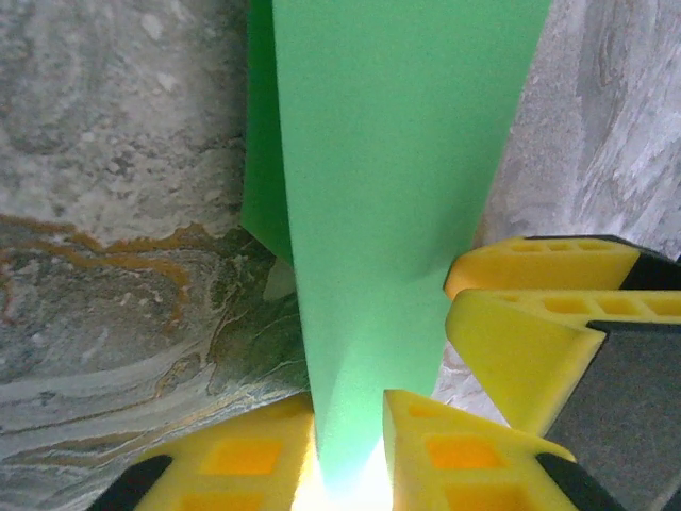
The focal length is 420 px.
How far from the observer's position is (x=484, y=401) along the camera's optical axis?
25.8 cm

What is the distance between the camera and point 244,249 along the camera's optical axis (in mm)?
80

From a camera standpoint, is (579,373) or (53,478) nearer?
(53,478)

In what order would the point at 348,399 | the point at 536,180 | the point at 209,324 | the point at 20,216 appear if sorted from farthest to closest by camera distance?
1. the point at 536,180
2. the point at 348,399
3. the point at 209,324
4. the point at 20,216

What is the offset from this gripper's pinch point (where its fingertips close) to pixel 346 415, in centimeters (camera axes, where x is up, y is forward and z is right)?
(-1.5, 3.8, -0.1)

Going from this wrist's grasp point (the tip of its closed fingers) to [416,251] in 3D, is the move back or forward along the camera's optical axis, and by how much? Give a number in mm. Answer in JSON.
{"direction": "forward", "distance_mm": 31}

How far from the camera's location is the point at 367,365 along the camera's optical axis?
12.9cm

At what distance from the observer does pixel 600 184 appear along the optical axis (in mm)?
248

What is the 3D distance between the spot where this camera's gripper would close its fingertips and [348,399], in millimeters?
36

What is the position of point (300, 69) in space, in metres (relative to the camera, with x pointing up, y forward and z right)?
(0.032, 0.071, -0.008)

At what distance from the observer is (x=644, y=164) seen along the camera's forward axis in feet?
1.020

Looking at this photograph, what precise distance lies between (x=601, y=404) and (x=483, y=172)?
2.92 inches

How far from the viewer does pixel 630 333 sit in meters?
0.089

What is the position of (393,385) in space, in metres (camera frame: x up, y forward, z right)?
(-0.046, 0.148, 0.017)

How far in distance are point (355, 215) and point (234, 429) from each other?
0.051 meters

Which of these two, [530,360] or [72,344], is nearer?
[72,344]

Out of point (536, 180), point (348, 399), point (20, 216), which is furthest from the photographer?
point (536, 180)

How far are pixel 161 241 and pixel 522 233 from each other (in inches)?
6.36

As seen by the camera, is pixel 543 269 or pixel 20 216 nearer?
pixel 20 216

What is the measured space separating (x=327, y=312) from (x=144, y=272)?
0.150ft

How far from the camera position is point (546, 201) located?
0.191 metres

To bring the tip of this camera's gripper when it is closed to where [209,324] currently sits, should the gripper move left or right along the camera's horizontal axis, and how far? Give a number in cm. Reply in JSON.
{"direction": "left", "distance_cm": 2.8}

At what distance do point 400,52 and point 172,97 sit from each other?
4.9cm

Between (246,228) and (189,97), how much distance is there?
0.025m

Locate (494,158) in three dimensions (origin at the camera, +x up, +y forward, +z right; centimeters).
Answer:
(3.2, 13.6, 4.9)

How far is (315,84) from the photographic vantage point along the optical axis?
75 millimetres

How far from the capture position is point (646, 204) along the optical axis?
39.7 centimetres
